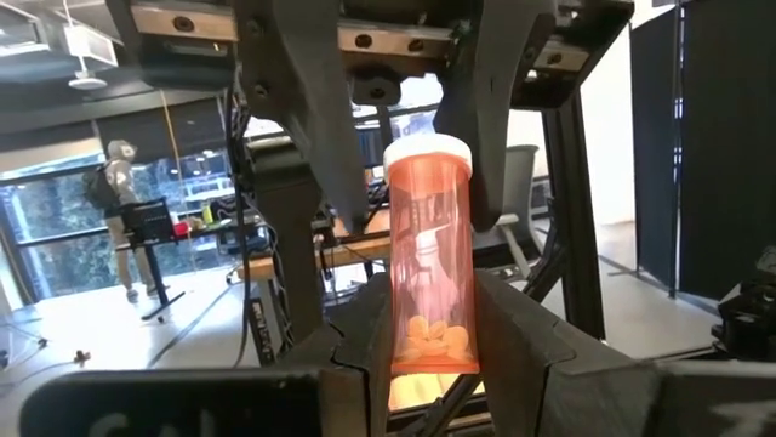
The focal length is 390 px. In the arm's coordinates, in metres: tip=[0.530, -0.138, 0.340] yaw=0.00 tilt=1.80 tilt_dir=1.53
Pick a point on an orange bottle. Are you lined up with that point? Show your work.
Orange bottle: at (427, 159)
Going straight down, the gripper lands at: (428, 290)
Offset right in the image ≈ 0.006 m
Offset up in the image ≈ 0.001 m
Image right, in the arm's axes = (cos(yaw), sin(yaw)) = (cos(0.00), sin(0.00)) = (1.000, 0.000)
Image up, in the arm's axes = (-sin(yaw), cos(yaw)) = (0.000, 1.000)
Move = offset right × image right + offset up × image up = 0.006 × (1.000, 0.000) + 0.001 × (0.000, 1.000) = (0.006, 0.001) m
New position = tip + move = (0.530, -0.138) + (0.006, 0.001) = (0.536, -0.137) m
Length of the move = √(0.006² + 0.001²) = 0.006 m
Lined up (within 0.02 m)? 0.006 < 0.02, so yes
